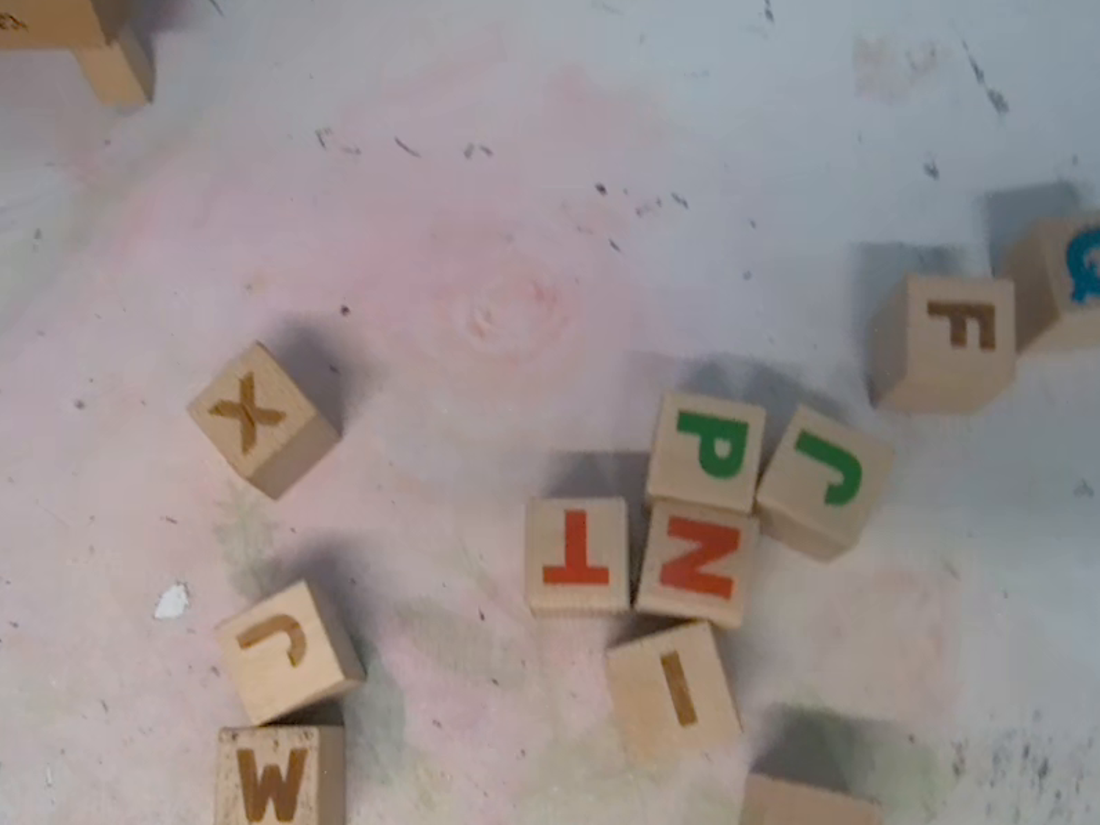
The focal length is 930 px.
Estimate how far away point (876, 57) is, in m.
0.32
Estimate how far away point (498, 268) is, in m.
0.32
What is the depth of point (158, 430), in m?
0.32
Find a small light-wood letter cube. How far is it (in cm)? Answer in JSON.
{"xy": [292, 659], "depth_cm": 26.6}
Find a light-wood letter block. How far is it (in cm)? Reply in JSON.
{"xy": [1084, 267], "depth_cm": 26.8}
